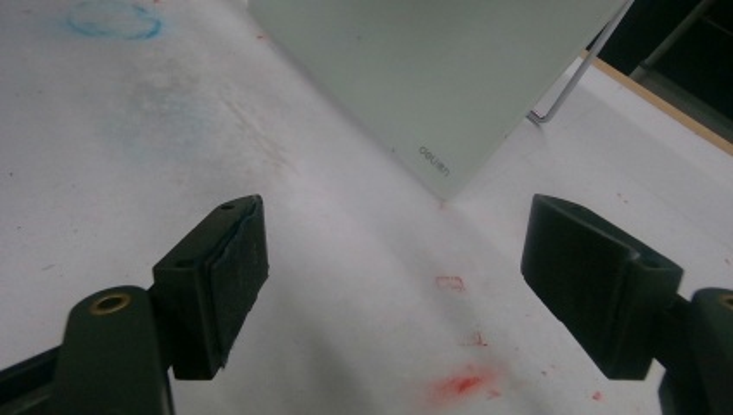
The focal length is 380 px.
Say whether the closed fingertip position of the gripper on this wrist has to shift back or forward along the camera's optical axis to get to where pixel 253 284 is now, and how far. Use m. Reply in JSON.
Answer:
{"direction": "back", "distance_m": 0.021}

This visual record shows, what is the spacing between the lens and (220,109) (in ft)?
0.675

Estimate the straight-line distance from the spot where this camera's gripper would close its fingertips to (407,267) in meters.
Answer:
0.066

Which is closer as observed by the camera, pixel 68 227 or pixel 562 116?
pixel 68 227

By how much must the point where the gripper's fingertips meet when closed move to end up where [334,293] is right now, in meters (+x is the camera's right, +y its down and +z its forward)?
(-0.022, 0.029, 0.044)

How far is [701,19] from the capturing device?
1219mm

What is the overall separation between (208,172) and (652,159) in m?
0.333

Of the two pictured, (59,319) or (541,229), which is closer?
(541,229)

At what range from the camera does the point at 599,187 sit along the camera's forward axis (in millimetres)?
258

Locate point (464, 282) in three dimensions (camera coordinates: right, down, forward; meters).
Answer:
(0.046, 0.036, 0.177)

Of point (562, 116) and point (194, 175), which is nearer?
point (194, 175)

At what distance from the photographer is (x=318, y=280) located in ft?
0.517

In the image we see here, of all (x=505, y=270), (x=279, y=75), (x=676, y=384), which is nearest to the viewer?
(x=676, y=384)

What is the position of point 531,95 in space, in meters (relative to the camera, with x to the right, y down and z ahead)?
(0.077, -0.052, 0.174)

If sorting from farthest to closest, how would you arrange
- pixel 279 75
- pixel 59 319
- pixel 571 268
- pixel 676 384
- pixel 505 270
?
pixel 279 75 > pixel 505 270 > pixel 59 319 > pixel 571 268 > pixel 676 384

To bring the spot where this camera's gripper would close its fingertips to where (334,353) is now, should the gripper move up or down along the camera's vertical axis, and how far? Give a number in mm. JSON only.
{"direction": "down", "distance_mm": 48}

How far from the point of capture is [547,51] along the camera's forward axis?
168mm

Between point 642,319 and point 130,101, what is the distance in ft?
0.737

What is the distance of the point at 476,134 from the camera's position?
0.191 meters

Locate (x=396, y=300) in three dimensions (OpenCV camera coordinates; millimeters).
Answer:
(13, 40, 162)

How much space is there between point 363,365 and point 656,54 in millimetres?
1690

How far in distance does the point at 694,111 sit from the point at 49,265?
5.900 feet

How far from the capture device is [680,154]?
1.057 feet

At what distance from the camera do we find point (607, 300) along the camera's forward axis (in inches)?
2.92

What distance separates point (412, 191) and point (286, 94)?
0.098 m

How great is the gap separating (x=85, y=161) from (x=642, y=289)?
0.657 ft

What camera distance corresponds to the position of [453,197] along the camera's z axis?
0.211 meters
